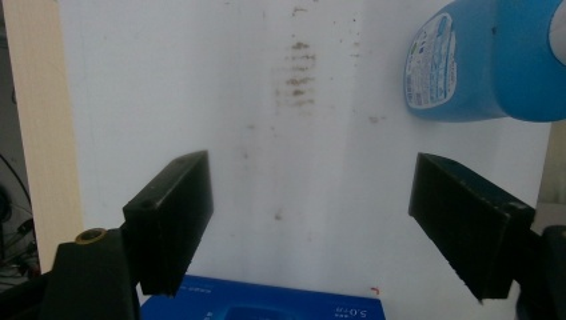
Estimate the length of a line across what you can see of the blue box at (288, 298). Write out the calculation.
Real span ~ 23.2 cm
Edges: (151, 298), (366, 298)
Span in the image = 366 - 151 = 215 px
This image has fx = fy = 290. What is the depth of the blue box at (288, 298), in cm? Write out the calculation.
Distance from the camera = focal length * real span / span in the image = 290 * 23.2 / 215 = 31.3 cm
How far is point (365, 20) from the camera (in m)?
0.273
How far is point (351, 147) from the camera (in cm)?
29.5
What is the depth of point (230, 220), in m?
0.327
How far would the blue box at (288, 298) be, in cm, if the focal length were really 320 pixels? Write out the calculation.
Distance from the camera = focal length * real span / span in the image = 320 * 23.2 / 215 = 34.5 cm
